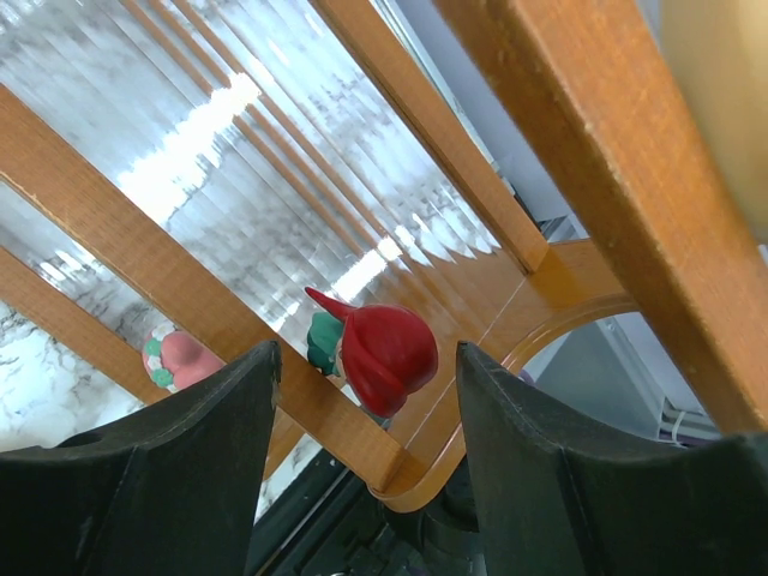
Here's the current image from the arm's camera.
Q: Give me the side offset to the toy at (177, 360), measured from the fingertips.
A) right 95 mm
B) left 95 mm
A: B
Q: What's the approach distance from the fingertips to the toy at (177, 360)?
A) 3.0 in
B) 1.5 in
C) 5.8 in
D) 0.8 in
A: B
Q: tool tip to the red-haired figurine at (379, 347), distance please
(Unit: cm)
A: 0.7 cm.
